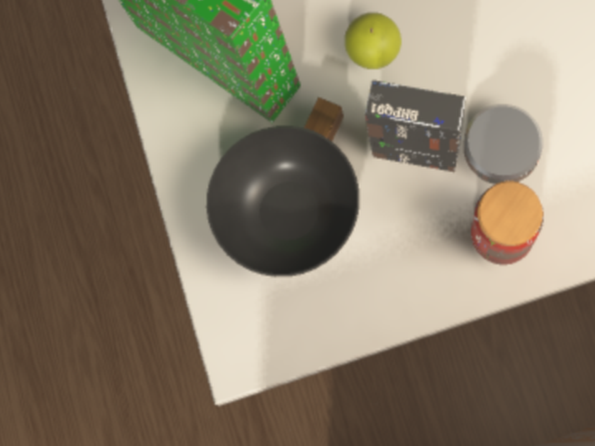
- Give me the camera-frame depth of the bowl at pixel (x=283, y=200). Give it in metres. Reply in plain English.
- The bowl at pixel (x=283, y=200) sits about 1.31m away.
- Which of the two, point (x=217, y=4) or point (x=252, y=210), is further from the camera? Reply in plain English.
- It's point (x=252, y=210).
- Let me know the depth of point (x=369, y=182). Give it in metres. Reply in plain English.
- Maybe 1.31m.
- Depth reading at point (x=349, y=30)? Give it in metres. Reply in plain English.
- Looks like 1.29m.
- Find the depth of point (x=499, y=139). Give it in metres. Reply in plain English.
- Point (x=499, y=139) sits about 1.26m away.
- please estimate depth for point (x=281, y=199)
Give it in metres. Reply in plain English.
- The depth is 1.31m.
